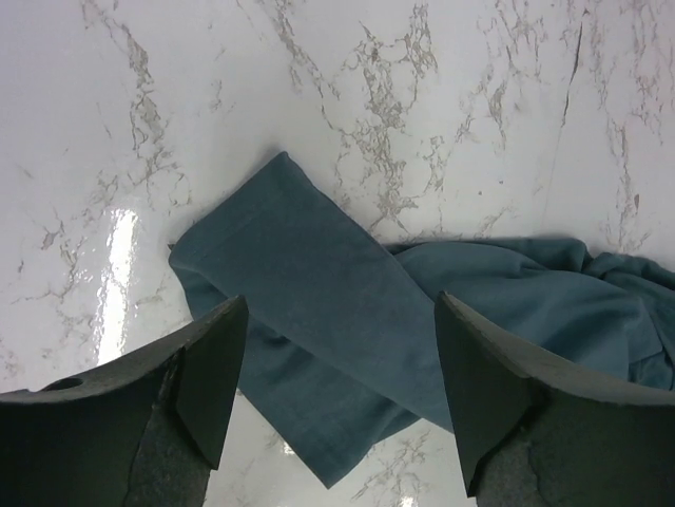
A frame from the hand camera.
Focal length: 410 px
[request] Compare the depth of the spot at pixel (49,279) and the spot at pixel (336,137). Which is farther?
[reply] spot at pixel (336,137)
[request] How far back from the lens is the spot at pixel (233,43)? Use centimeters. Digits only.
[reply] 26.3
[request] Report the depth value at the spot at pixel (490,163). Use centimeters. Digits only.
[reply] 33.9
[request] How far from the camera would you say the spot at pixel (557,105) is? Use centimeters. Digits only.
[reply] 35.4
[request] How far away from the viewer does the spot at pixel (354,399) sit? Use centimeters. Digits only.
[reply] 32.5
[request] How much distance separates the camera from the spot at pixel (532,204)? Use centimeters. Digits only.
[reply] 35.8
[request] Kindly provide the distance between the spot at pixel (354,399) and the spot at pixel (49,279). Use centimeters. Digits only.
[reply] 22.5
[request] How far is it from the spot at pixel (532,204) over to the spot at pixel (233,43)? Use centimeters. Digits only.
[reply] 26.9
